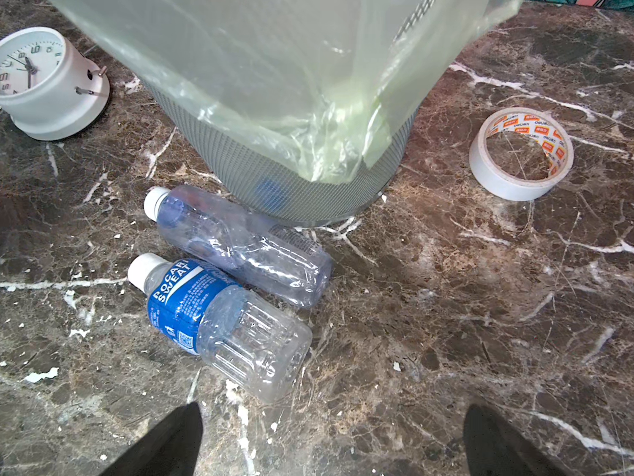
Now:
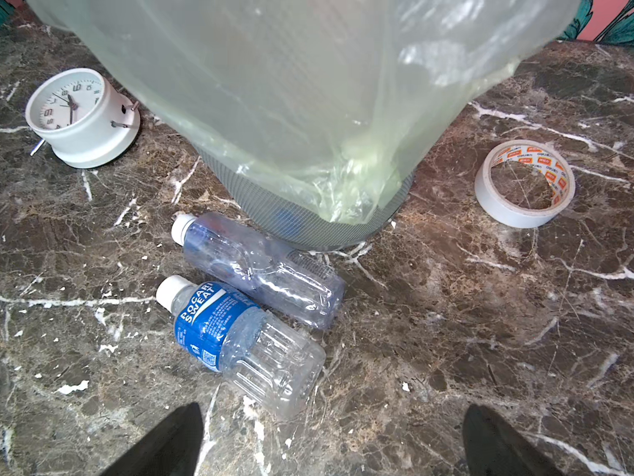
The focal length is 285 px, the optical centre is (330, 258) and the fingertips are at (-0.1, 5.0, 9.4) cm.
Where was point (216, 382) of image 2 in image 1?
[197, 366]
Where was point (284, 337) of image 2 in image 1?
[268, 317]
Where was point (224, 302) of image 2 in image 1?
[200, 279]
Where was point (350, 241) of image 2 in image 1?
[338, 215]
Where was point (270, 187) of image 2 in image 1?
[241, 139]
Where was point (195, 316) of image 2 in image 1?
[169, 295]
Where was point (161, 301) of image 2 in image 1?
[134, 281]
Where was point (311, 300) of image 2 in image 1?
[295, 277]
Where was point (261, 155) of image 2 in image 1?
[229, 100]
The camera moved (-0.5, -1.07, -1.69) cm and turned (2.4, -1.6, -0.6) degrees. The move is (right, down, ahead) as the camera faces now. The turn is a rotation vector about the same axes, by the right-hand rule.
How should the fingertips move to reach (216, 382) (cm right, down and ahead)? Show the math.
In image 1: (197, 366)
Lens distortion: small
With the camera's turn undone = (197, 366) rotated by (-2.4, 1.6, 0.6) degrees = (203, 377)
Disparity in x = 203 - 216 = -13 px
Pixels from centre = 203 - 330 = -127 px
Depth = (focal length · move right - pixels from centre · move ahead) / disparity = (285 · (-0.5) - (-127) · (-1.69)) / (-13) = (-142.5 - 214.63) / (-13) = -357.13 / (-13) = 27.5 cm
Right of the camera ≈ -11.0 cm
Down from the camera ≈ 11.1 cm
Offset = (right, down, depth) - fingertips = (-11.0, 11.1, 27.5) - (-0.1, 5.0, 9.4) = (-10.9, 6.1, 18.1) cm
Would the fingertips close on that exact spot? no
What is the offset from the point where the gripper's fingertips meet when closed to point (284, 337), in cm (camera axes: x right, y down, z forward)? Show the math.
In image 1: (268, 317)
Lens distortion: small
With the camera's turn undone = (268, 317) rotated by (-2.4, 1.6, 0.6) degrees = (275, 329)
Disparity in x = 275 - 284 = -9 px, too small to triangulate
Depth by eye ≈ 23.1 cm
Right of the camera ≈ -3.8 cm
Down from the camera ≈ 5.9 cm
Offset = (right, down, depth) - fingertips = (-3.8, 5.9, 23.1) - (-0.1, 5.0, 9.4) = (-3.7, 0.9, 13.7) cm
Would the fingertips close on that exact spot? no
